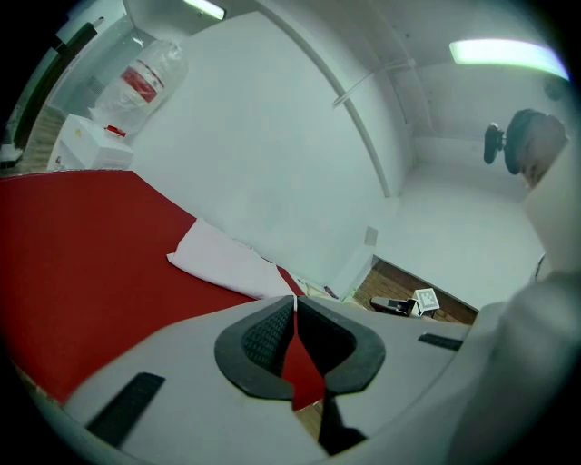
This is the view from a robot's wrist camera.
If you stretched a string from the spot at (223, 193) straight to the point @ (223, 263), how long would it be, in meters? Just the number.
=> 0.414
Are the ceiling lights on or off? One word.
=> On
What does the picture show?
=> A wide-angle view from a gripper with dark jaws shows a red surface with a white cloth-like item on it, in a room with white walls.
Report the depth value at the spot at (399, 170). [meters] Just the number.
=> 1.387
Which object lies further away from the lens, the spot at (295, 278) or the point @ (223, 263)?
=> spot at (295, 278)
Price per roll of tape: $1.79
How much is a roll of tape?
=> A roll of tape costs $1.79.
